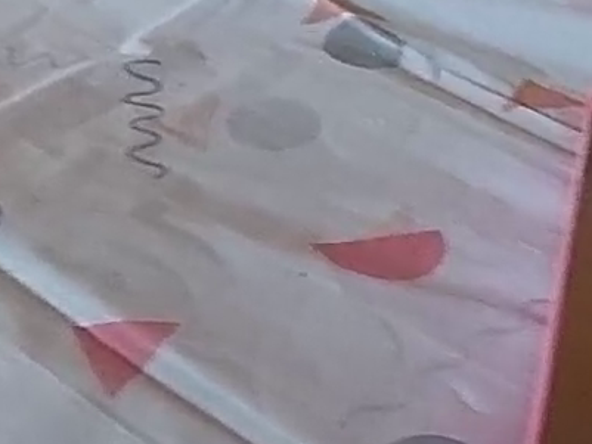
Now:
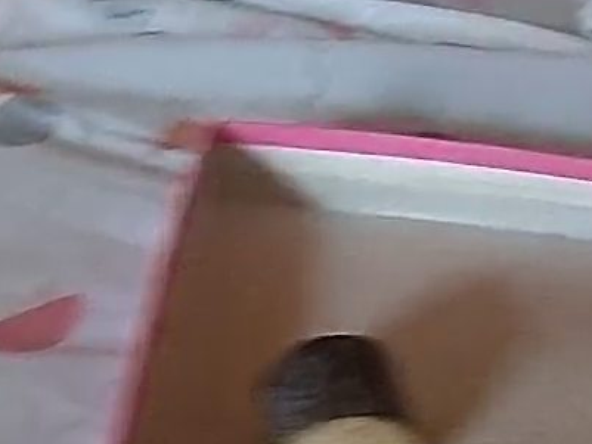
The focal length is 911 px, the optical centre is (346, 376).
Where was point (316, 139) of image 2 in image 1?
out of view
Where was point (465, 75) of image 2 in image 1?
out of view
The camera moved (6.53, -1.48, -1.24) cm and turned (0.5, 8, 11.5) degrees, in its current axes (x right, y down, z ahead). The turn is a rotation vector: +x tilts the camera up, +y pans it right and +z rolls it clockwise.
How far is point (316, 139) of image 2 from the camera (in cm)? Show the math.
In image 1: out of view, so can't triangulate
Depth: about 29.5 cm
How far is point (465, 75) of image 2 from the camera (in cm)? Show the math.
In image 1: out of view, so can't triangulate
Depth: about 36.4 cm
